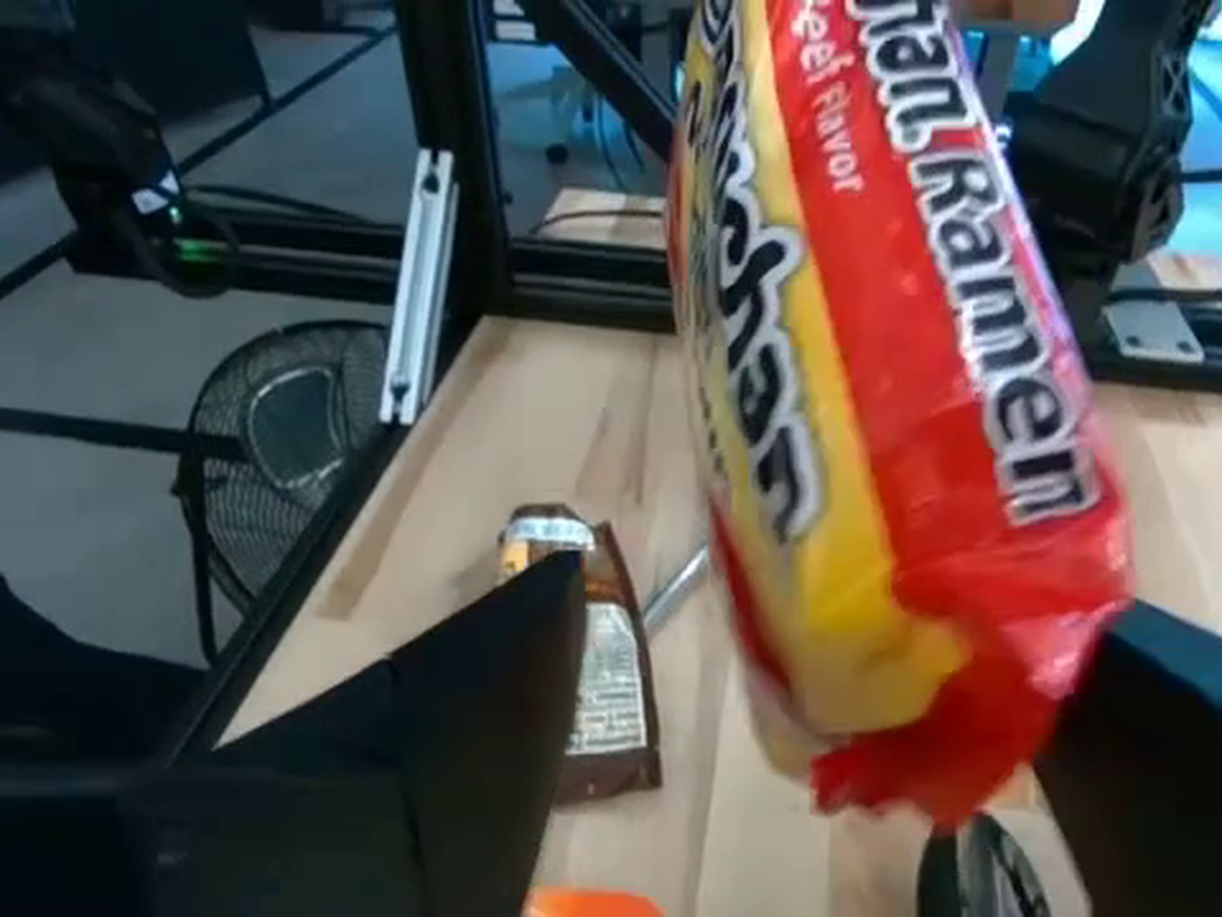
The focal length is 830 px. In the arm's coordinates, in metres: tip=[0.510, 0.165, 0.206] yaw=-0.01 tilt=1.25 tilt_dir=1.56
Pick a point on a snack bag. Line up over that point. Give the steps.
Snack bag: at (917, 505)
Where the gripper would land: (804, 595)
Gap right in the picture: about 0.006 m
Gap up in the picture: about -0.023 m, ignoring height (the point only appears above the landing spot because of the viewpoint)
Picture right, in the arm's axes = (cos(yaw), sin(yaw)) = (cos(-0.01), sin(-0.01)) = (1.000, -0.010)
Picture up, in the arm's axes = (-sin(yaw), cos(yaw)) = (0.010, 1.000)
Move = gap right * picture right + gap up * picture up = 0.006 * (1.000, -0.010) + (-0.023) * (0.010, 1.000) = (0.006, -0.023) m
Target = tip + move = (0.510, 0.165) + (0.006, -0.023) = (0.516, 0.142) m
Length of the move = sqrt(0.006^2 + (-0.023)^2) = 0.024 m
Lined up before the move (within 0.02 m)? 0.024 >= 0.02, so no
